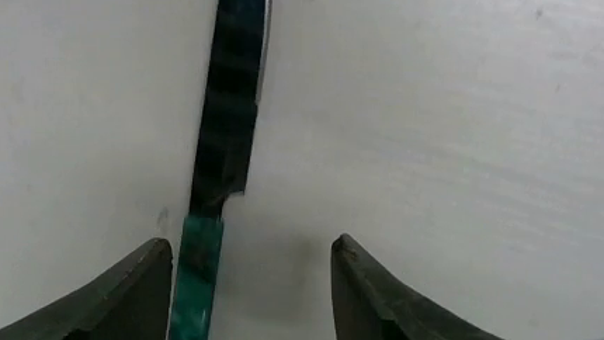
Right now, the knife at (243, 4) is 2.8 inches from the gripper tips.
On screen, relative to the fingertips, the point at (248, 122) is higher.
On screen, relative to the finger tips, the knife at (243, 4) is higher.
